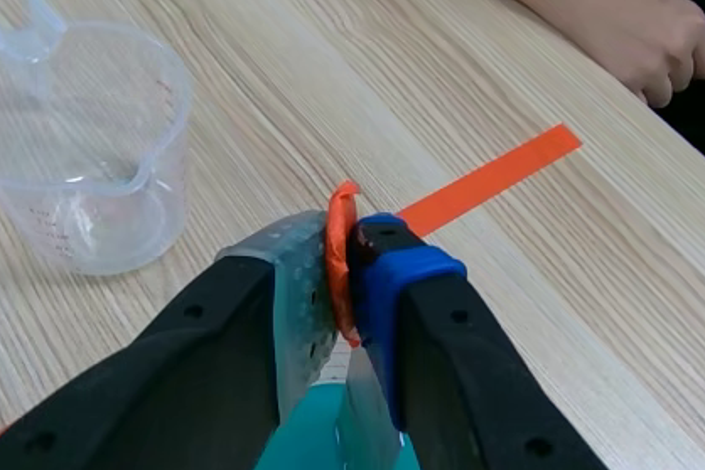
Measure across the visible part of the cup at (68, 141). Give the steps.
Actual size: about 10.7 cm
Edges: (33, 248), (107, 23)
Apparent size = sqrt((107 - 33)^2 + (248 - 23)^2) = 237 px
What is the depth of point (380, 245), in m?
0.11
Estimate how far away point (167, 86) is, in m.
0.30
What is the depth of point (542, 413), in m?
0.07
